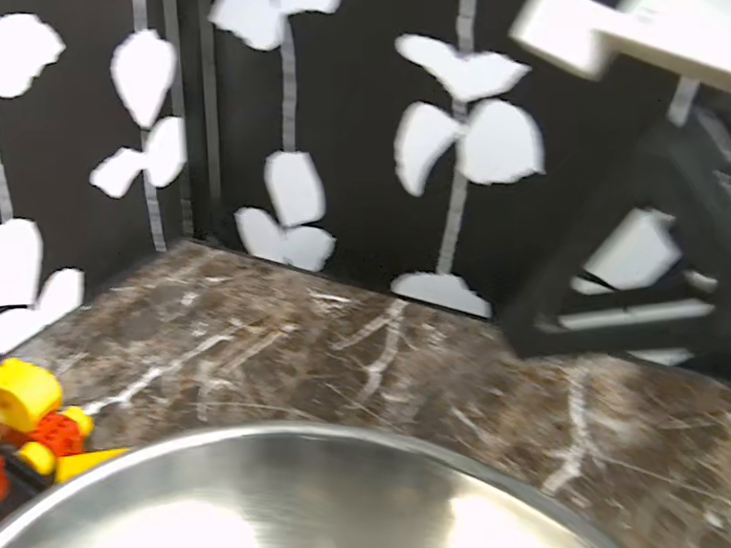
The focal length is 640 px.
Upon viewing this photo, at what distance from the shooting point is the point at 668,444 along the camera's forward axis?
1.802 feet

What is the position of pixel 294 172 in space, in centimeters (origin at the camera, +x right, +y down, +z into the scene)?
(-9.6, -11.7, 81.5)

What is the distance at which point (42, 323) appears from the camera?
65.0 centimetres

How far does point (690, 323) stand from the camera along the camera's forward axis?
224 millimetres

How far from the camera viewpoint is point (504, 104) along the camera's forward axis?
2.274 ft

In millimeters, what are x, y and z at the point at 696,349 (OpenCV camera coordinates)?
(95, 23, 227)

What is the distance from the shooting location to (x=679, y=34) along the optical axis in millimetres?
266

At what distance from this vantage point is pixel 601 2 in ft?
0.887

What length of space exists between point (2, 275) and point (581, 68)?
1.795 ft

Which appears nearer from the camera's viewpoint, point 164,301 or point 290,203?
point 164,301

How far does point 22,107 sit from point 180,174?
26.3cm

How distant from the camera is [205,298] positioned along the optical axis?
69.3 cm

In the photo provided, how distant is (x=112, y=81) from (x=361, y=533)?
0.580 metres

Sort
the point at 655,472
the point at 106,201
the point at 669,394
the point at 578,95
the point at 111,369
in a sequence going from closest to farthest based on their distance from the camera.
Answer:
the point at 655,472 → the point at 111,369 → the point at 669,394 → the point at 578,95 → the point at 106,201

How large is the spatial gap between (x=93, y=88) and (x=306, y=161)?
0.263 metres

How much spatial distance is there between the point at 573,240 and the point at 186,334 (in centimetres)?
46.8

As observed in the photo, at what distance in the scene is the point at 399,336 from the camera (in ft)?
2.137

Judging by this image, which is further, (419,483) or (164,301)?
(164,301)

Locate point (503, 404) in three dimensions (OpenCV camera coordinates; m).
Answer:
(0.106, 0.103, 0.574)

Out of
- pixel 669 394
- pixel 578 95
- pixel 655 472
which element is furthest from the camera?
pixel 578 95

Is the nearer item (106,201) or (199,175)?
(106,201)

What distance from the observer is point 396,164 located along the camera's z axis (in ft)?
2.490

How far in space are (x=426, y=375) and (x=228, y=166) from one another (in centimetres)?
40.9
